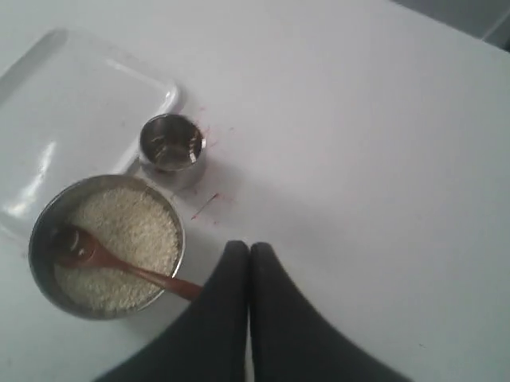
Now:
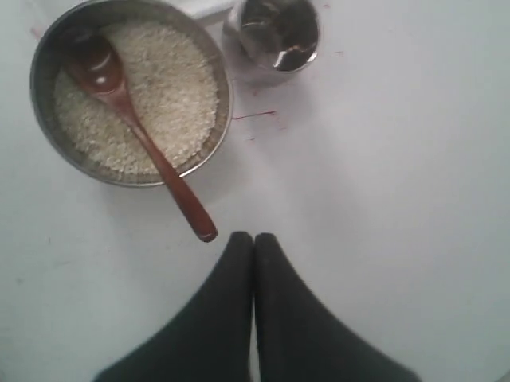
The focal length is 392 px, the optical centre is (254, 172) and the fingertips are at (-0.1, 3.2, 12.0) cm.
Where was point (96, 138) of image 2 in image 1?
[103, 293]
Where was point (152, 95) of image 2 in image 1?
[123, 239]
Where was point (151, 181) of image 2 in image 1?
[156, 295]
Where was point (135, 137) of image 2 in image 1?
[129, 274]
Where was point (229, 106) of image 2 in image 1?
[174, 209]
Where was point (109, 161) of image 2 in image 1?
[122, 304]
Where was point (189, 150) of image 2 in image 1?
[170, 257]
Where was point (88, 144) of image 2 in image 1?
[100, 301]
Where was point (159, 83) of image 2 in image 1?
[123, 228]
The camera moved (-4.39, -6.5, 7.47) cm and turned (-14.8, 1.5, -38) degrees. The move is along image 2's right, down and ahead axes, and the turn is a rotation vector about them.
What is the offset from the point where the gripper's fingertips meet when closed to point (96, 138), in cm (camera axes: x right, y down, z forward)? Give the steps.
In image 1: (103, 293)
Lens distortion: small
With the camera's turn undone = (103, 293) rotated by (14.8, -1.5, 38) degrees = (83, 76)
Shift in y = 76 − 138 = -62 px
Pixels from centre = 76 − 172 = -96 px
Depth = (focal length × move down − pixels from centre × move ahead) ÷ shift = (392 × (-6.5) − (-96) × 7.47) ÷ (-62) = (-2548 − (-717.12)) ÷ (-62) = -1830.88 ÷ (-62) = 29.5 cm
Right of the camera = (x − centre x) × depth ÷ focal length = (96 − 254) × 29.5 ÷ 392 = -11.9 cm
Down from the camera = (y − centre y) × depth ÷ focal length = (138 − 172) × 29.5 ÷ 392 = -2.6 cm
From the fingertips = (right, down, depth) − fingertips = (-11.9, -2.6, 29.5) − (-0.1, 3.2, 12.0) = (-11.8, -5.8, 17.5) cm
Between the fingers? no
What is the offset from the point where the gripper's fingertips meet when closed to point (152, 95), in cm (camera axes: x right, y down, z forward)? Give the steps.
In image 1: (123, 239)
Lens distortion: small
With the camera's turn undone = (123, 239) rotated by (14.8, -1.5, 38) degrees = (129, 44)
Shift in y = 44 − 95 = -51 px
Pixels from centre = 44 − 172 = -128 px
Depth = (focal length × move down − pixels from centre × move ahead) ÷ shift = (392 × (-6.5) − (-128) × 7.47) ÷ (-51) = (-2548 − (-956.16)) ÷ (-51) = -1591.84 ÷ (-51) = 31.2 cm
Right of the camera = (x − centre x) × depth ÷ focal length = (152 − 254) × 31.2 ÷ 392 = -8.1 cm
Down from the camera = (y − centre y) × depth ÷ focal length = (95 − 172) × 31.2 ÷ 392 = -6.1 cm
From the fingertips = (right, down, depth) − fingertips = (-8.1, -6.1, 31.2) − (-0.1, 3.2, 12.0) = (-8.0, -9.3, 19.2) cm
Between the fingers? no
